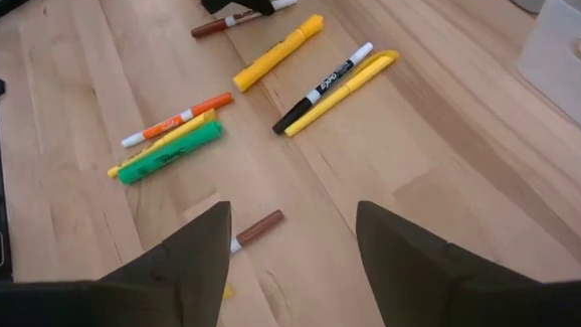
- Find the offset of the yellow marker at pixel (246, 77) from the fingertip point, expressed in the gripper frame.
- left by 32 mm, up by 15 mm, forward by 264 mm
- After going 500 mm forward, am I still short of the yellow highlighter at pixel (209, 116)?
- no
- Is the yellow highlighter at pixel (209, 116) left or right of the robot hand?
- left
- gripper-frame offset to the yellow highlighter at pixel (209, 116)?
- left by 72 mm, down by 24 mm, forward by 250 mm
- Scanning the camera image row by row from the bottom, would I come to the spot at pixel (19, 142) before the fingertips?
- no
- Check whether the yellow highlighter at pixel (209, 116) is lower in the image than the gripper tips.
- no
